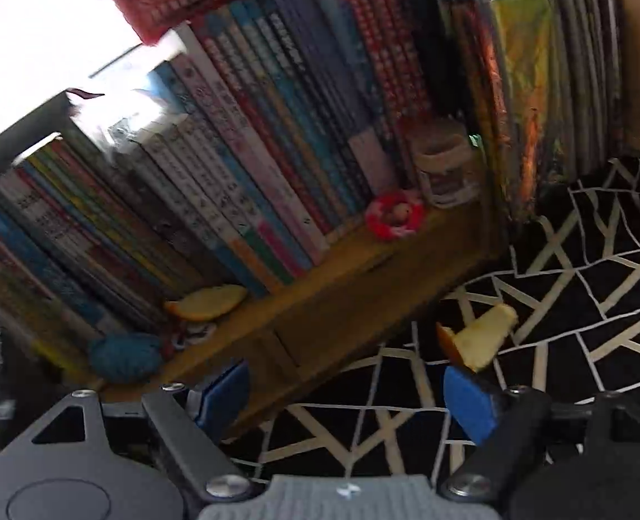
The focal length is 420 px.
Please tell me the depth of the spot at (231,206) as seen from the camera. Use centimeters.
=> About 30.2 centimeters.
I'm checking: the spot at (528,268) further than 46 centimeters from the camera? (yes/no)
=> No.
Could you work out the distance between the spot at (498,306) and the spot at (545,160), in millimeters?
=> About 153 millimeters.
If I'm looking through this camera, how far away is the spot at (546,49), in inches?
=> About 12.0 inches.
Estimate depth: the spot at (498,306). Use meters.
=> About 0.338 meters.
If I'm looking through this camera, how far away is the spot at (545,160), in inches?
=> About 14.0 inches.
